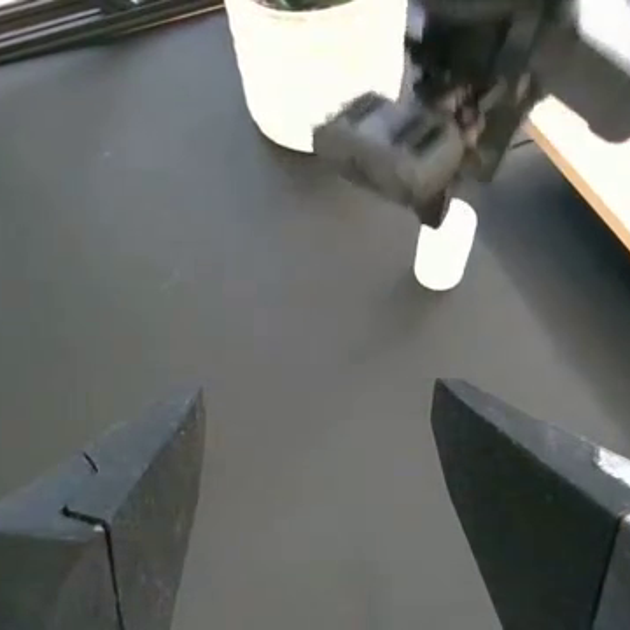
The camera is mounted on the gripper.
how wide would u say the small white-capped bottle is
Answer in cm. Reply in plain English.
The real width of the small white-capped bottle is roughly 3.6 cm.

